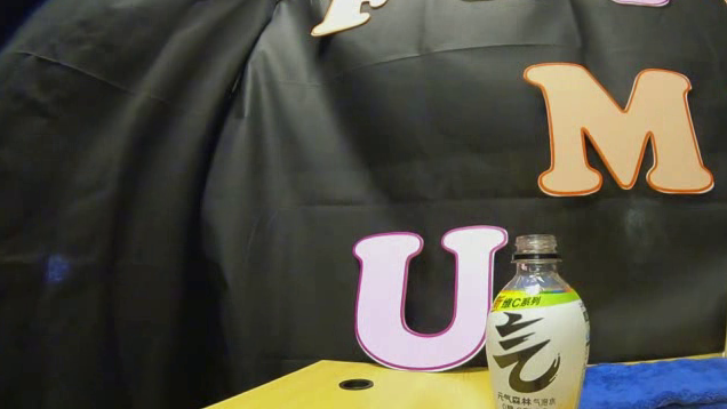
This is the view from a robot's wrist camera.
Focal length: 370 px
The surface at (215,304) — depth?
Answer:
73.3 cm
Find the depth of the surface at (400,182).
Answer:
75.8 cm
Find the distance between the surface at (240,120) and the camera.
Answer:
85.0 cm
I'd like to know the distance between the surface at (588,73) and the surface at (682,139).
Answer:
24.0 cm
Estimate the camera's range to the surface at (453,231).
Answer:
69.8 cm
What's the as-the-crow-flies distance from the surface at (215,304) to the surface at (240,120)?
Answer:
47.8 cm
Camera distance of the surface at (193,158)?
Answer:
77.4 cm
